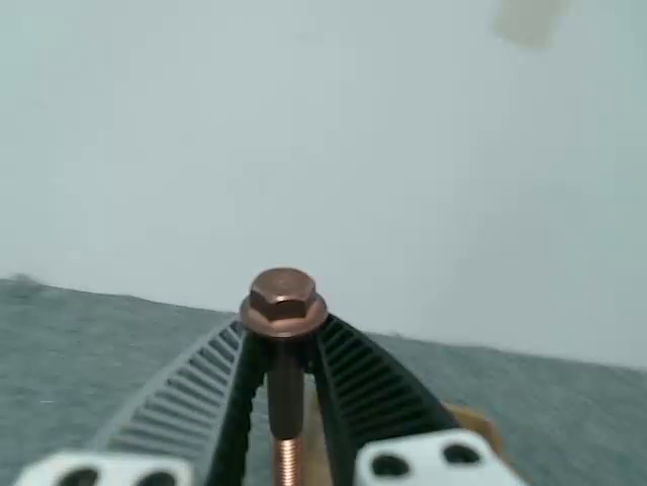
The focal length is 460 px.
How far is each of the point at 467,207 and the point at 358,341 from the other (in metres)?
0.435

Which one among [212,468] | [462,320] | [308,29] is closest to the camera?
[212,468]

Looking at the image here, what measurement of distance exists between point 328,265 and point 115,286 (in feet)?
0.803

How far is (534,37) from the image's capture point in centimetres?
40.9

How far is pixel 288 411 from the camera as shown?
0.127m

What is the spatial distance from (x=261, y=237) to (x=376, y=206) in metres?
0.133

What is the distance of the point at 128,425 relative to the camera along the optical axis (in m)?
0.080

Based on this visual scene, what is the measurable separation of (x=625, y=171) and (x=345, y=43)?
0.330 meters

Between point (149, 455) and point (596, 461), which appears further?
point (596, 461)

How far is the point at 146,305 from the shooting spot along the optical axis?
498 mm

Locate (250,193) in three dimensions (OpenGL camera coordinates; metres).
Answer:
(-0.077, 0.056, -0.484)

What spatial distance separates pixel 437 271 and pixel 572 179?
0.574 feet

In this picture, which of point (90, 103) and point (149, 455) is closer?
point (149, 455)

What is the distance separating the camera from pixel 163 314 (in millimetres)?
488

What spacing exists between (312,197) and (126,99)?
0.666 ft

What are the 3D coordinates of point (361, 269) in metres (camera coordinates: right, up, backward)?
(0.046, -0.027, -0.538)

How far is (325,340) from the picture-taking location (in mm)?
109

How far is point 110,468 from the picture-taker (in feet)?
0.225

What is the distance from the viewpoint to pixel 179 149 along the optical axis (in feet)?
1.499

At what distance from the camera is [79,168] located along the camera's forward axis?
18.19 inches

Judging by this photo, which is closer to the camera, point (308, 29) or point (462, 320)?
point (308, 29)

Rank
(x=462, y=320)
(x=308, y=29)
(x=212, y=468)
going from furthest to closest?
1. (x=462, y=320)
2. (x=308, y=29)
3. (x=212, y=468)

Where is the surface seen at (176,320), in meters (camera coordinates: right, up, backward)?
(-0.154, -0.078, -0.483)
